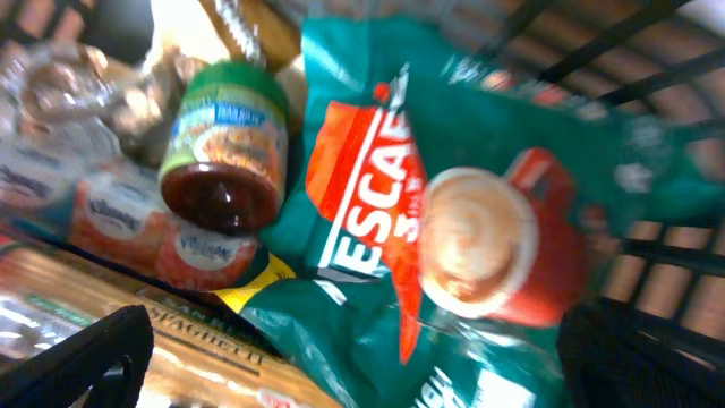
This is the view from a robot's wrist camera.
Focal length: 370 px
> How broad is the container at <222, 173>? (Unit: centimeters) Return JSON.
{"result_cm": 6.3}
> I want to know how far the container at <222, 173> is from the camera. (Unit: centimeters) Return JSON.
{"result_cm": 18.9}
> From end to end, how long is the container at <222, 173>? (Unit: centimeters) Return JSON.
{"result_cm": 10.2}
